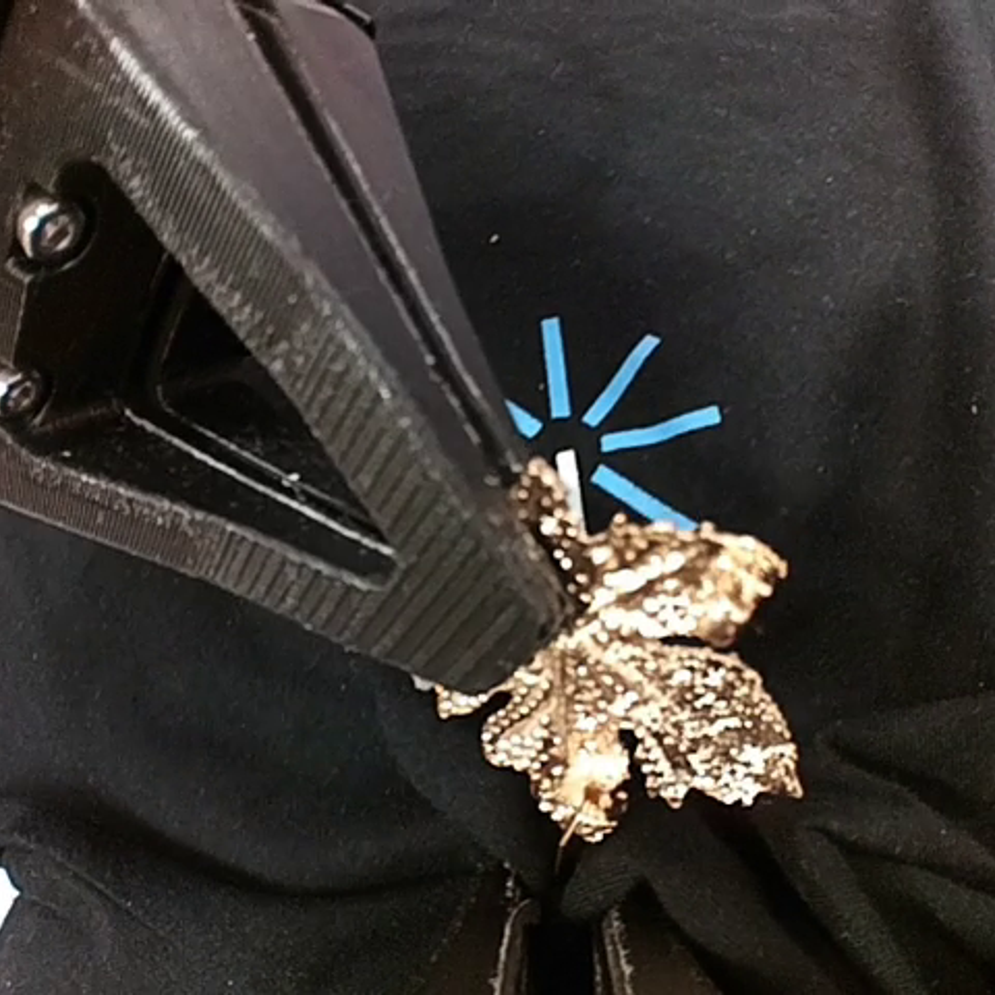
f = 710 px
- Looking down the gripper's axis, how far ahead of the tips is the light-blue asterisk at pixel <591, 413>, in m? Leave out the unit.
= 0.053
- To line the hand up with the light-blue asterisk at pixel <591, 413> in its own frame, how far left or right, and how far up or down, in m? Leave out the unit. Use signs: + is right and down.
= (0.006, -0.048)
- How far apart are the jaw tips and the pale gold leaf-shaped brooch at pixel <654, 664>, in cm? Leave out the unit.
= 4.6
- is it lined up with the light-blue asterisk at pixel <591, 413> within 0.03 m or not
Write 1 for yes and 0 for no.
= 0
